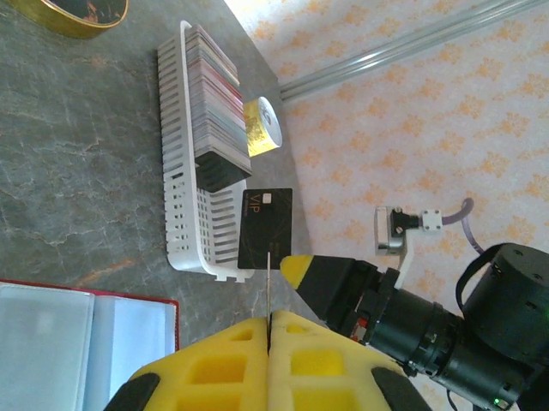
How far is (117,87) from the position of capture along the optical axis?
0.29 m

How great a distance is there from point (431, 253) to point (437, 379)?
0.50m

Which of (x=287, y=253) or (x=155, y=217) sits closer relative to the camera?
(x=155, y=217)

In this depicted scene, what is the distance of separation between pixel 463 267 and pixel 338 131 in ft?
1.38

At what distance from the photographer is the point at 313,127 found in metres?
0.88

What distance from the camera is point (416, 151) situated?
0.76 metres

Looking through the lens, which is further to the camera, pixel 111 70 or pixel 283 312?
pixel 111 70

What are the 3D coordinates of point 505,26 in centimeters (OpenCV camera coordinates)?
(52.2, -40.0, 74.2)

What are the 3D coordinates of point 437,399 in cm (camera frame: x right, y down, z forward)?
(31.6, 36.7, 63.3)

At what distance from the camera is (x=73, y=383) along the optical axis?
0.598 ft

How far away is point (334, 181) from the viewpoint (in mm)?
824

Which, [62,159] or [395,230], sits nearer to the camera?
[62,159]

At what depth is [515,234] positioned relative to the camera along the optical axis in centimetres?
65.2

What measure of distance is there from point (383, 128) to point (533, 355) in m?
0.66

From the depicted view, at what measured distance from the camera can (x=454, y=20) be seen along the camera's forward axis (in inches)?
29.84

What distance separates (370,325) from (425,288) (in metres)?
0.52

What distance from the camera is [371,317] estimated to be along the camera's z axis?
0.25m

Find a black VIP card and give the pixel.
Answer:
(263, 227)
